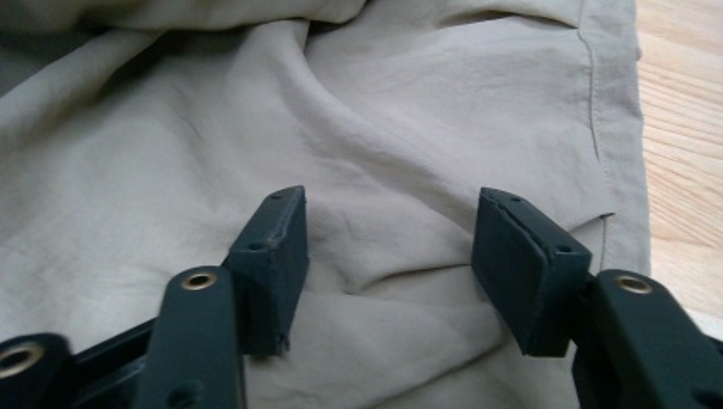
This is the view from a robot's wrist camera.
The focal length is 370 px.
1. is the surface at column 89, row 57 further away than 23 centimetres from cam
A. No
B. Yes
A
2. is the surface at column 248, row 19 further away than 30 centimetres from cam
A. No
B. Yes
A
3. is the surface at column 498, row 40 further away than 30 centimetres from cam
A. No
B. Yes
A
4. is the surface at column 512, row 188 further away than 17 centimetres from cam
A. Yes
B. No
B
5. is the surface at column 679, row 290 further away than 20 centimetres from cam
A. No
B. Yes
A
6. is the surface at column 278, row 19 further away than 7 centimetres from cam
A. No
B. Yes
B
